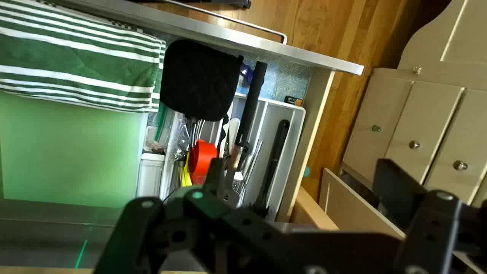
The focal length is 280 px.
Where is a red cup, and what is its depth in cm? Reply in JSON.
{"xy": [204, 155], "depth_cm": 69.2}
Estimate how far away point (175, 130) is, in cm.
69.0
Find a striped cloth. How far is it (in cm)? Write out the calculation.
Position in the image: (80, 61)
Edges: (71, 104), (85, 14)
Apparent span = sqrt((85 - 71)^2 + (104 - 14)^2) = 91 px
Real span ≈ 18.1 cm
Distance = focal length * real span / apparent span = 280 * 18.1 / 91 = 55.7 cm
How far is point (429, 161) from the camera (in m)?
0.94
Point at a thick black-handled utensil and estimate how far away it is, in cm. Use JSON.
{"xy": [252, 100], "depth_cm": 72.2}
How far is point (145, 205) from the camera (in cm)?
10.5
